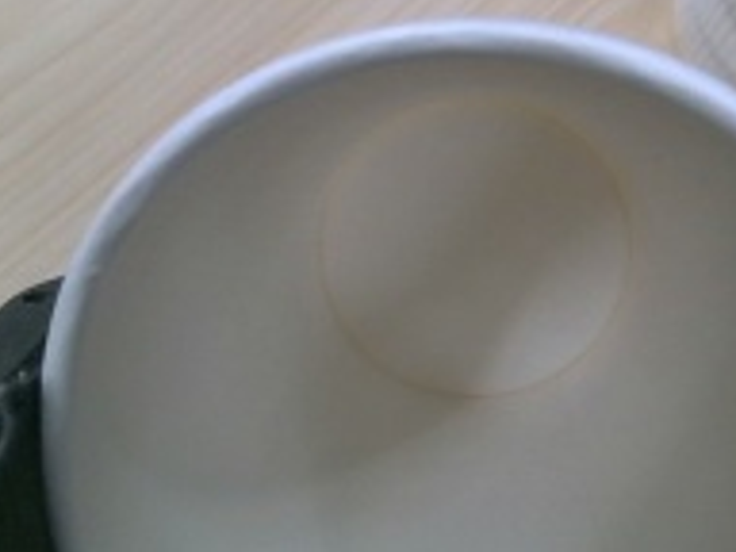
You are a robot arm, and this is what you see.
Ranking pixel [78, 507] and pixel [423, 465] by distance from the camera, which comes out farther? Pixel [423, 465]
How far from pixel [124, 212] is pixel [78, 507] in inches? 1.2 inches
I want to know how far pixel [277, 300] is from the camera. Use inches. 4.7 inches
